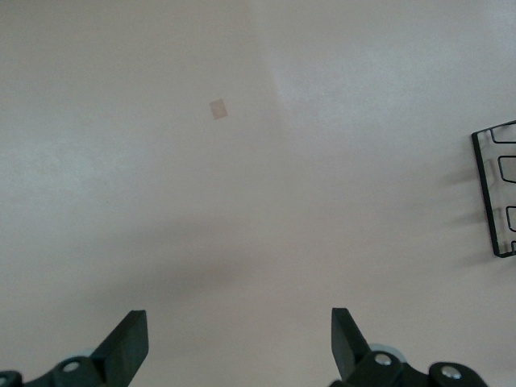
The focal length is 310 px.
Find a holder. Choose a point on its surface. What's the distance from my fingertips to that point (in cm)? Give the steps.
Where the fingertips would meet: at (240, 315), depth ≈ 16.4 cm
Holder: at (498, 193), depth ≈ 54.3 cm
Ahead = object depth - fingertip depth = 54.3 - 16.4 = 37.9 cm
Right of the fingertips ≈ 42.8 cm
Down from the fingertips ≈ -6.9 cm
Distance = √(ahead² + right² + down²) = √(37.9² + 42.8² + (-6.9)²) = 57.6 cm
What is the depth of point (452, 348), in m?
0.584
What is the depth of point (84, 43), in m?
0.514
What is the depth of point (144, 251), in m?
0.562
